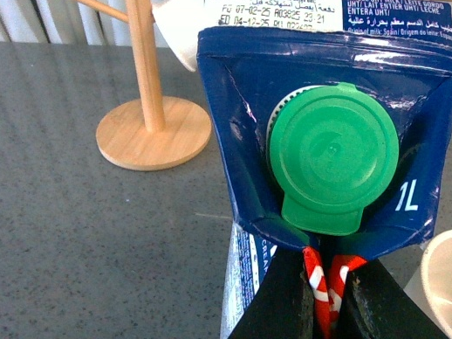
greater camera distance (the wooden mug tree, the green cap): the wooden mug tree
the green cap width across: 0.028 m
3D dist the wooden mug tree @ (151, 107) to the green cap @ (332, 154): 0.336 m
